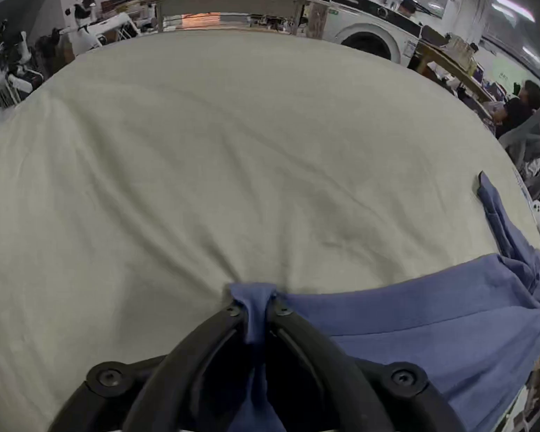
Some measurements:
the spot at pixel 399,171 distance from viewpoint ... 163 millimeters.
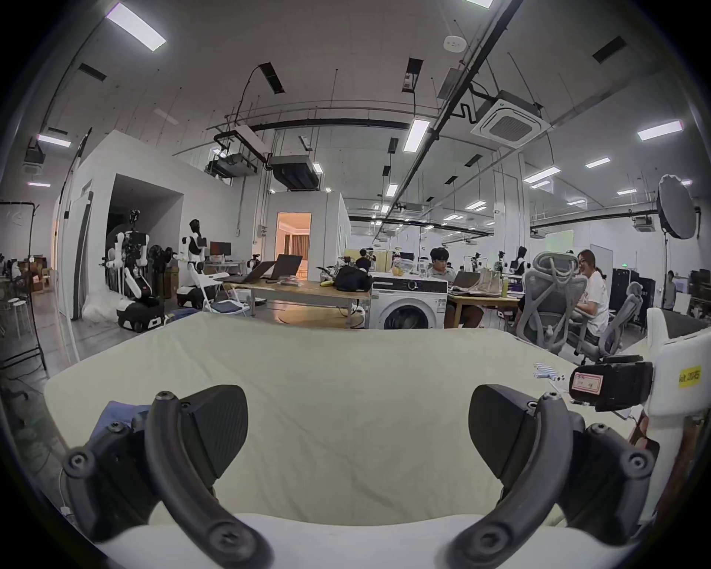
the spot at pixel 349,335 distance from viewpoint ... 1078 millimeters.
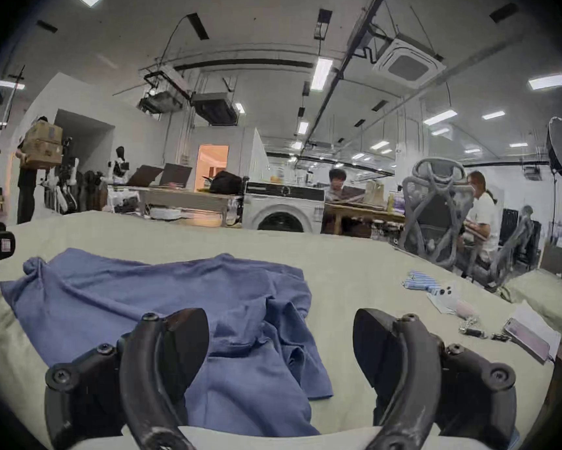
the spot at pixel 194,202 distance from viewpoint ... 1161 millimeters.
